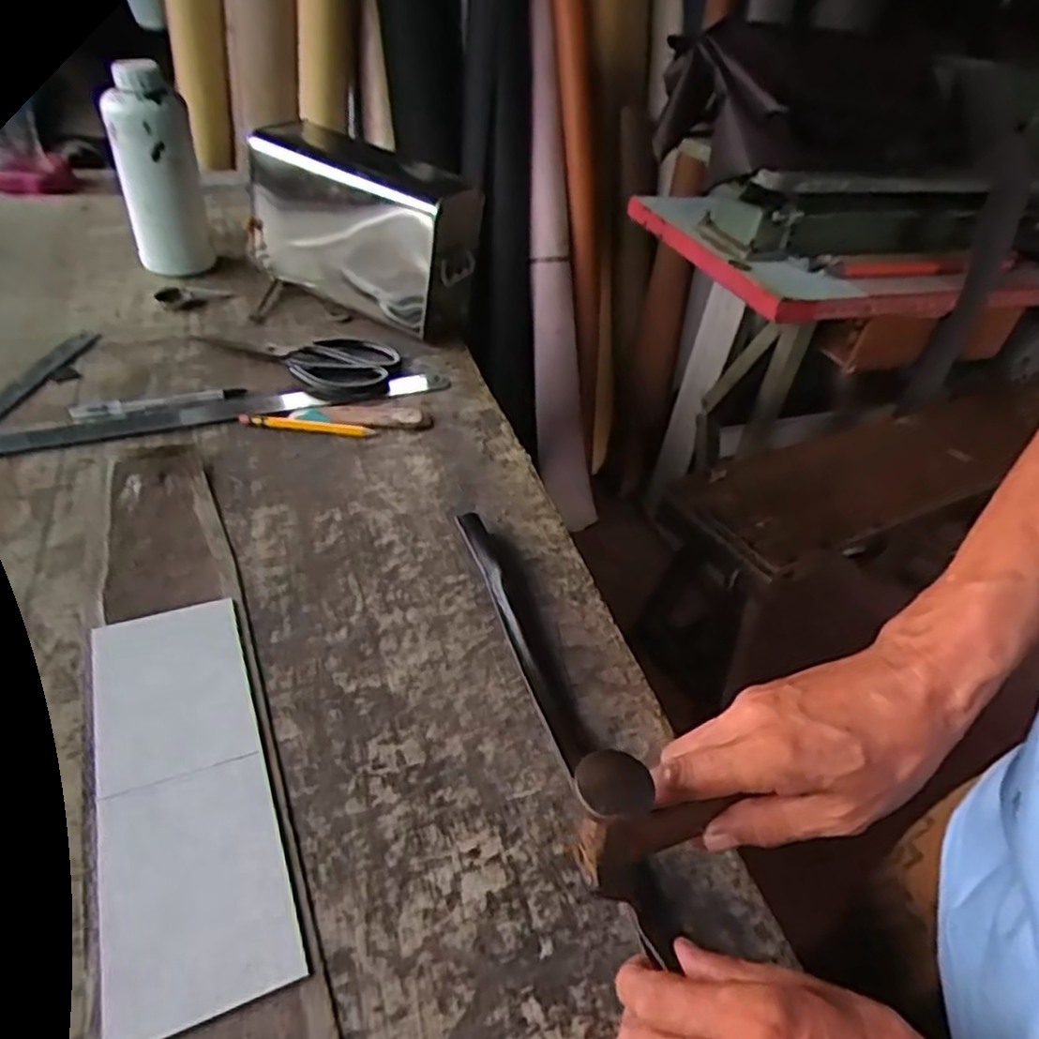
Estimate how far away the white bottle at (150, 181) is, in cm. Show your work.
Edge pixels: (129, 60), (188, 277)
Physical size across the view ~ 25.3 cm
Size in the image = sqrt((188 - 129)**2 + (277 - 60)**2) = 225 px
Focal length ~ 730 px
Distance = focal length * physical size / size in the image = 730 * 25.3 / 225 = 82.1 cm
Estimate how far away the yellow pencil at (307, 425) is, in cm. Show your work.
Edge pixels: (239, 419), (375, 433)
Physical size across the view ~ 12.5 cm
Size in the image = sqrt((375 - 239)**2 + (433 - 419)**2) = 137 px
Distance = focal length * physical size / size in the image = 730 * 12.5 / 137 = 66.6 cm
